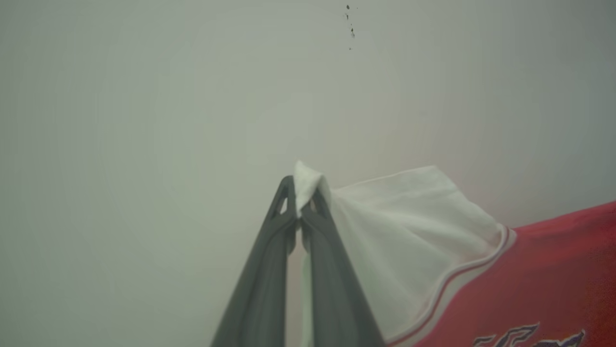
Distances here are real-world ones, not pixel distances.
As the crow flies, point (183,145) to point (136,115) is six centimetres.
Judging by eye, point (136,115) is twenty-six centimetres from the camera.
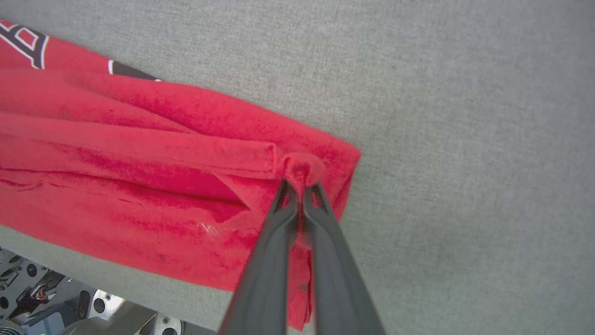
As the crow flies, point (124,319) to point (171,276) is thirty centimetres.
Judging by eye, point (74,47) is fifteen centimetres from the camera.
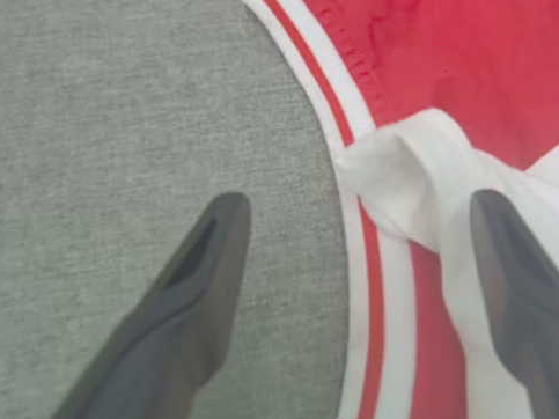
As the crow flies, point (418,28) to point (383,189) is six centimetres.
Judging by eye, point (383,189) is fourteen centimetres from the camera.
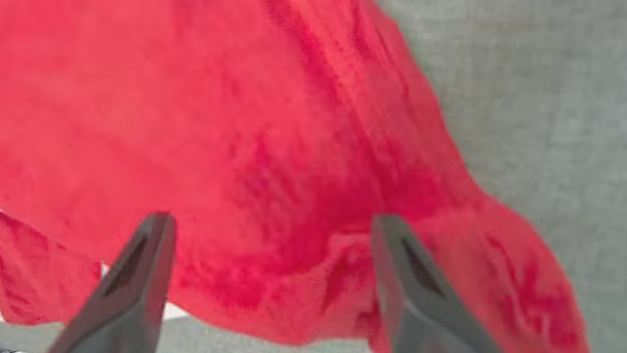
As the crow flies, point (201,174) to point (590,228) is twelve centimetres.
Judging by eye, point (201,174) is sixteen centimetres from the camera.
